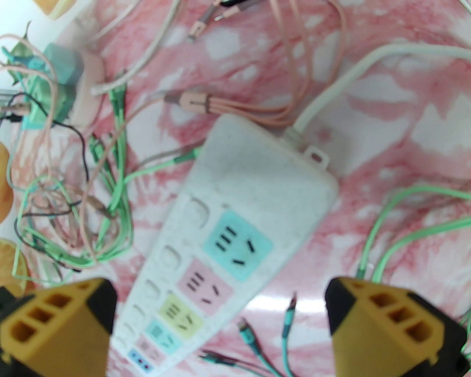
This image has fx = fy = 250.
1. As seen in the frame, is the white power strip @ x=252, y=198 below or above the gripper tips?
above
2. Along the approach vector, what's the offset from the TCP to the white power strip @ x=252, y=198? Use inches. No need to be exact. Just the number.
2
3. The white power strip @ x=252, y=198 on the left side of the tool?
no
